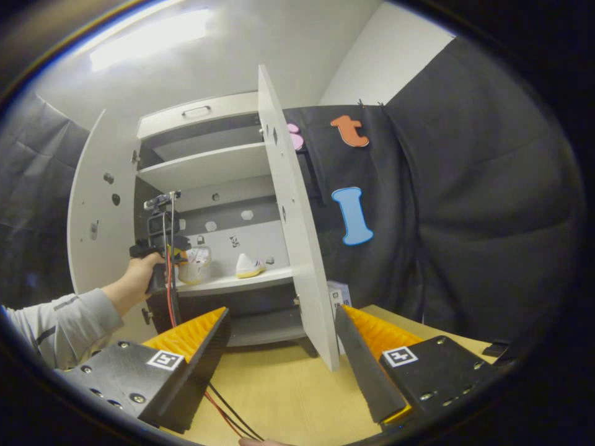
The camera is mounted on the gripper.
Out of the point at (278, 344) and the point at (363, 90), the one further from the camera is the point at (363, 90).
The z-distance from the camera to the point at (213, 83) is 123.9 centimeters.
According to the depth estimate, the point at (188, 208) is 76.9 centimeters from the camera.
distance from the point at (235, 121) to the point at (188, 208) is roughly 46.4 centimeters
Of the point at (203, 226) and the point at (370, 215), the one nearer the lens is the point at (203, 226).
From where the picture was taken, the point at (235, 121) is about 64.1 centimeters away.
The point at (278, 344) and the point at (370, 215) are 78.7 centimeters apart.
